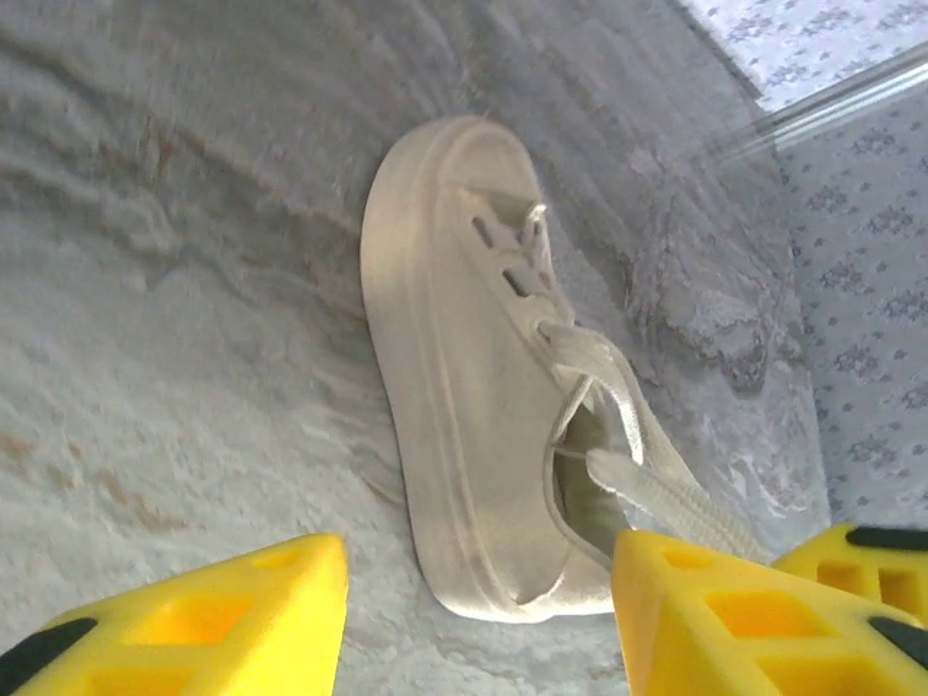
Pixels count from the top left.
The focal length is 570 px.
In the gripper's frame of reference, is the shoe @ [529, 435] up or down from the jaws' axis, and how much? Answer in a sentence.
The up/down offset of the shoe @ [529, 435] from the tool axis, in the tool frame, is 2.3 inches down.
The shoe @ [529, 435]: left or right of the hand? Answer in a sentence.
In the photo, the shoe @ [529, 435] is found to the right of the gripper.
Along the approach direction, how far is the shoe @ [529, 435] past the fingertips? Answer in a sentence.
Counting only the direction the gripper points, the shoe @ [529, 435] is ahead of the jaw tips by 4.8 inches.
